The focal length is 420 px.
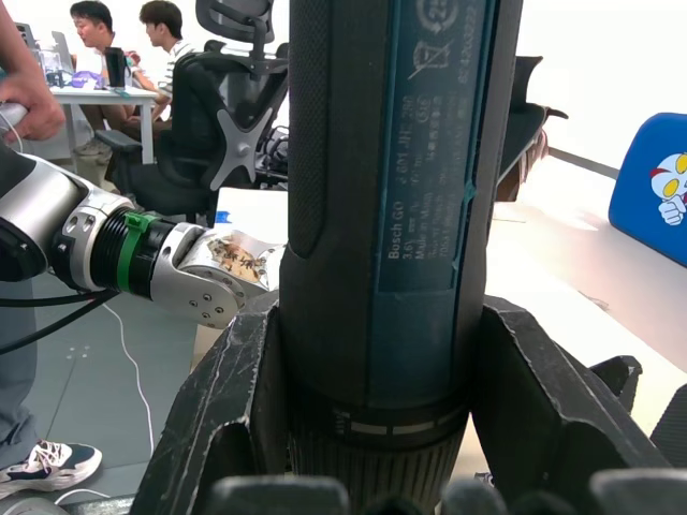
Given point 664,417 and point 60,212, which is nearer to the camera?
point 664,417

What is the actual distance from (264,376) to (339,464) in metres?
0.026

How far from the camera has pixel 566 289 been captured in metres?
0.467

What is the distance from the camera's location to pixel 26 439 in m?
0.914

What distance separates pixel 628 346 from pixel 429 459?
38.2cm

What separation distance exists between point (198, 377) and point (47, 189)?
0.872ft

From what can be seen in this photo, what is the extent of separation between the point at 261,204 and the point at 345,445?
0.566 metres

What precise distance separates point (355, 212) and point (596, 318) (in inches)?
17.09

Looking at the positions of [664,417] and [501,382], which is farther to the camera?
[664,417]

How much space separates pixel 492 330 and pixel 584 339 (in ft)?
1.179

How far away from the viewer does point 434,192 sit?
6.0 cm

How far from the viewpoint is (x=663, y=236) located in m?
0.594

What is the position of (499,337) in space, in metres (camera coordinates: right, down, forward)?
(0.025, 0.013, 0.072)

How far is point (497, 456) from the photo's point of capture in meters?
0.072

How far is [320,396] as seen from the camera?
73mm

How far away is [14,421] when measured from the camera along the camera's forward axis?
35.38 inches

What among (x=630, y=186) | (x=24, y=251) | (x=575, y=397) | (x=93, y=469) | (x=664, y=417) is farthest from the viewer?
(x=93, y=469)

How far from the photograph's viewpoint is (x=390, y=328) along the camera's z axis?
0.066 m

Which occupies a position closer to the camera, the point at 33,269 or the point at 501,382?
the point at 501,382

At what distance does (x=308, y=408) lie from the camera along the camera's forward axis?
0.076 metres

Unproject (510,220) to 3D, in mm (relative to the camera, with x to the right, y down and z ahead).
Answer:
(249, -62, 671)

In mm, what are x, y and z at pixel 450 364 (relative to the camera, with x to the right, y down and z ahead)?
(16, 18, 72)

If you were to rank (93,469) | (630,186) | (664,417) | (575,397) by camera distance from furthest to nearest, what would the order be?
(93,469) → (630,186) → (664,417) → (575,397)
